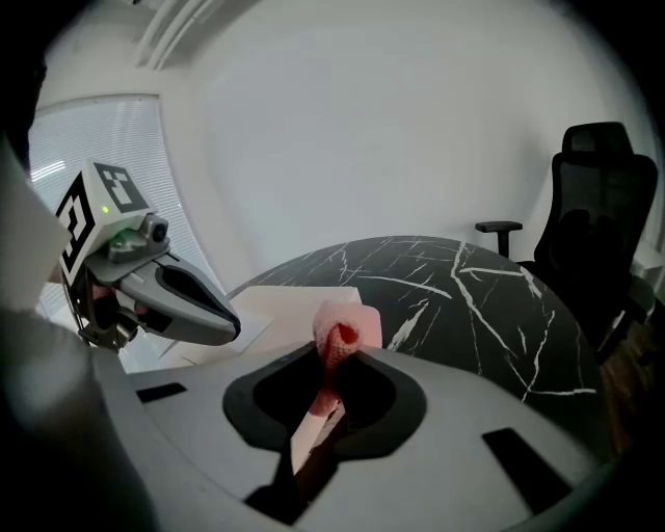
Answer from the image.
1. What distance is there between the spot at (409, 159) and the spot at (434, 239) (m)?
~0.464 m
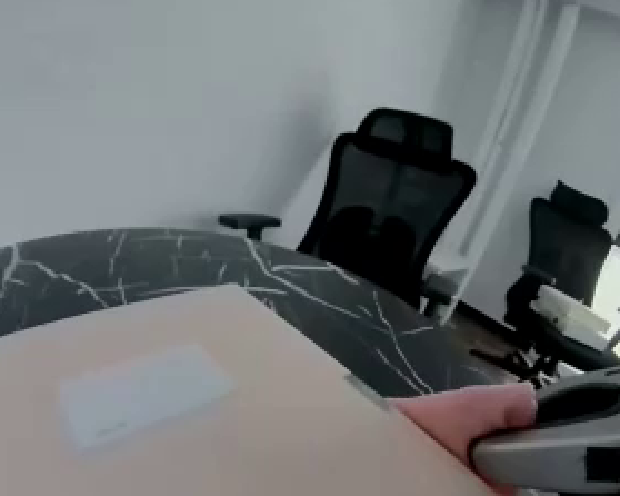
2. What distance is there between the flat board at pixel (156, 468) and the spot at (192, 377) (m)?
~0.063 m
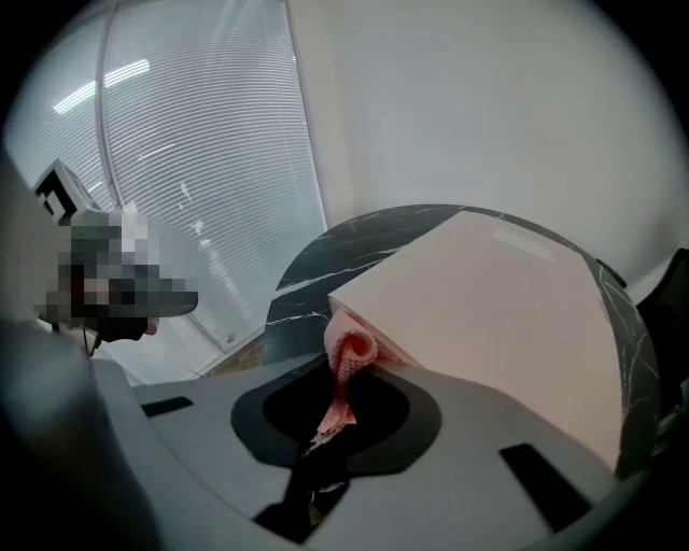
3. What distance is there between the black table at pixel (313, 270) and the spot at (213, 175) (m)?
~0.857 m
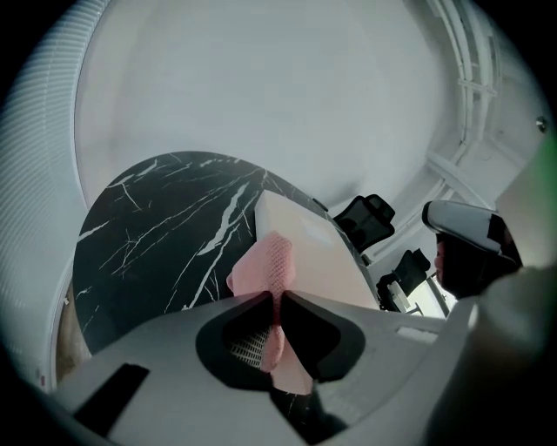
4. What distance is there between the cloth at pixel (274, 266) and the spot at (258, 125) (m)?
~0.838 m
